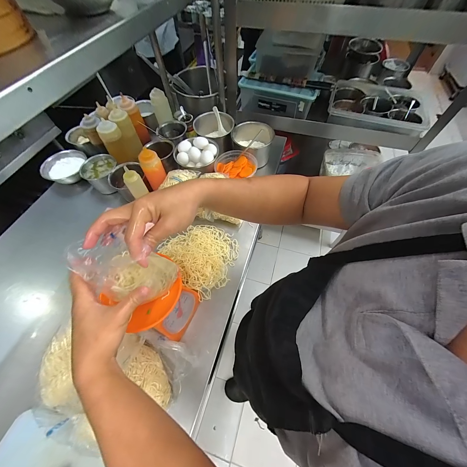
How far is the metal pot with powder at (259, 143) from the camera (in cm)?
79.3
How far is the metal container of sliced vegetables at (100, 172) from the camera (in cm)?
75.9
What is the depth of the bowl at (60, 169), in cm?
77.6
